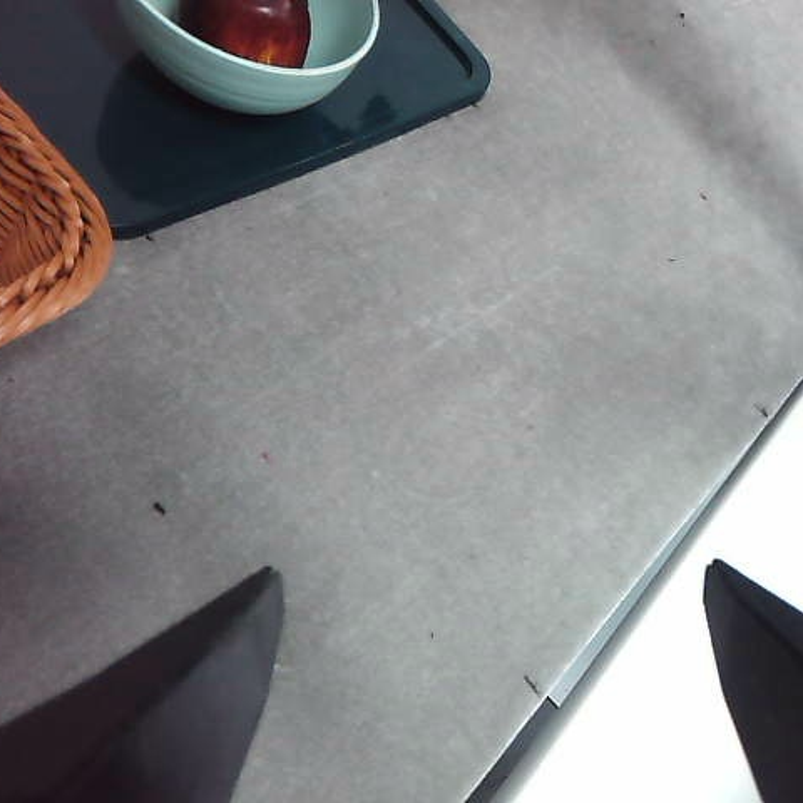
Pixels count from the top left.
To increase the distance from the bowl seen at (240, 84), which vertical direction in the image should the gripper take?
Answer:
Down.
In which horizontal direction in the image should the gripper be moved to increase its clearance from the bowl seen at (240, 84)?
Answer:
Right.
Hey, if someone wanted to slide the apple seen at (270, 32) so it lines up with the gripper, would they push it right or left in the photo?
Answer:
Right.
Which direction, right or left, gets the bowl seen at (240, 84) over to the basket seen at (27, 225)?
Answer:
Left.
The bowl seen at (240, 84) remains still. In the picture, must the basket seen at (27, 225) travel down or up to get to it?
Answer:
Up.
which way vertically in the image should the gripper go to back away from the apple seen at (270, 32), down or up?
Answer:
Down.
